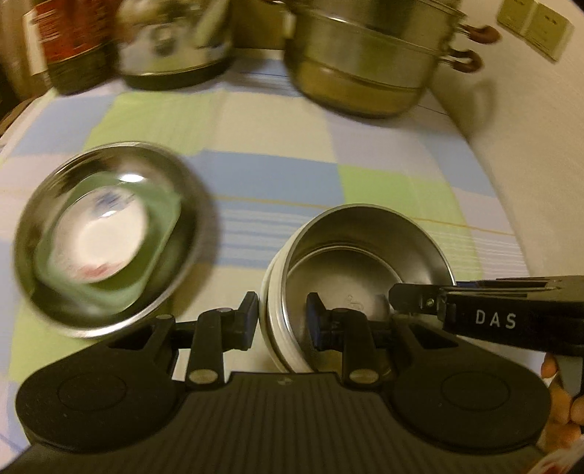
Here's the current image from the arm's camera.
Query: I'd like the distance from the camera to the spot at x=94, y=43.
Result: About 293 mm from the camera.
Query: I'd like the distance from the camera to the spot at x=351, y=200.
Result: About 306 mm from the camera.
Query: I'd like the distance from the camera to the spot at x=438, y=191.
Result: About 344 mm from the camera.
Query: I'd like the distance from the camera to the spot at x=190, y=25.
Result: About 291 mm from the camera.
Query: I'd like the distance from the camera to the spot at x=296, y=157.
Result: About 327 mm from the camera.
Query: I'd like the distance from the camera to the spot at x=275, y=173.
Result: About 308 mm from the camera.
